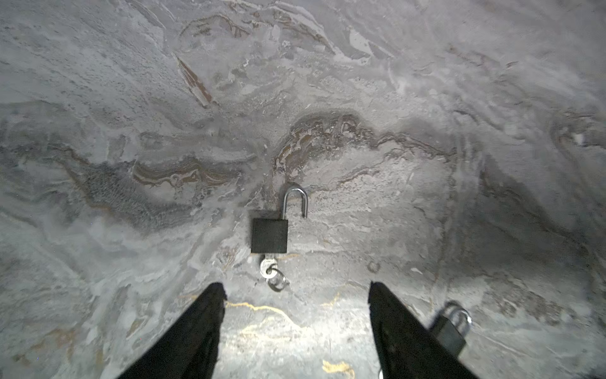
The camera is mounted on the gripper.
**How far away along the pointing direction is the black metal padlock @ (270, 231) from the gripper fingertips? Answer in centimetres. Roughly is fine. Return JSON.**
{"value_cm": 9}

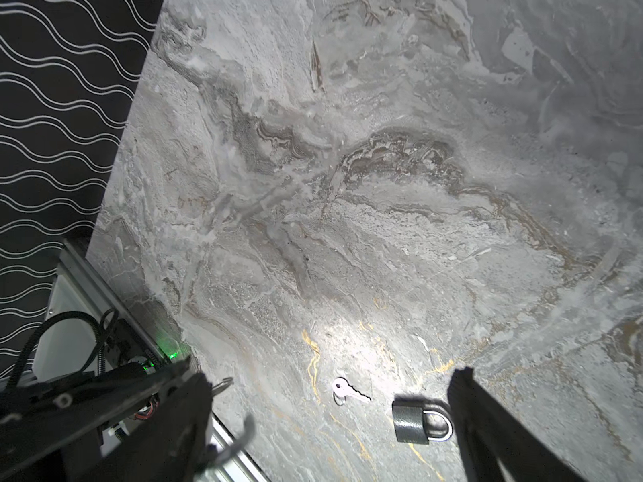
**How far away along the pointing direction is the key from the gripper fingertips? Answer in centimetres. Roughly is fine. Return JSON.**
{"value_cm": 12}

